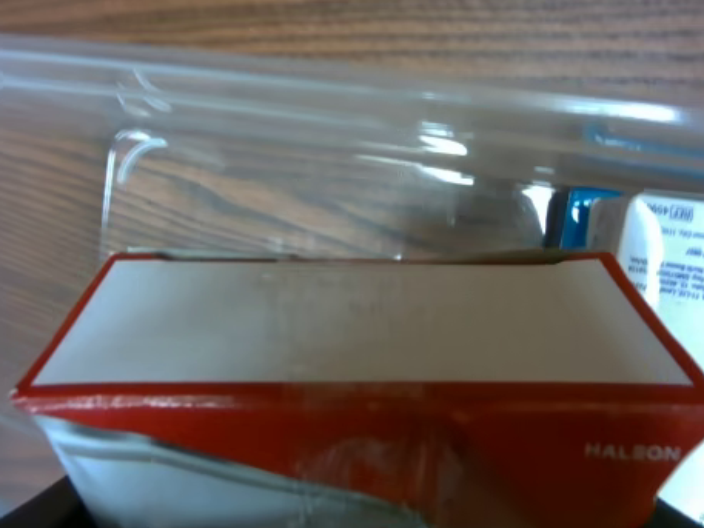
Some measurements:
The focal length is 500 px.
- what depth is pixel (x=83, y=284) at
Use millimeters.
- The camera is 247mm from pixel (x=83, y=284).
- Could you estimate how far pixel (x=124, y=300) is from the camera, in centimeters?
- Its depth is about 6cm.
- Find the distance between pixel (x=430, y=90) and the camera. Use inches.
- 8in, roughly.
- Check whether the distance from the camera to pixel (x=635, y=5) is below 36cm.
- Yes
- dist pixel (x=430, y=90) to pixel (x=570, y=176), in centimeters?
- About 6cm, straight-line.
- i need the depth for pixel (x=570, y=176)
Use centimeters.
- Around 18cm.
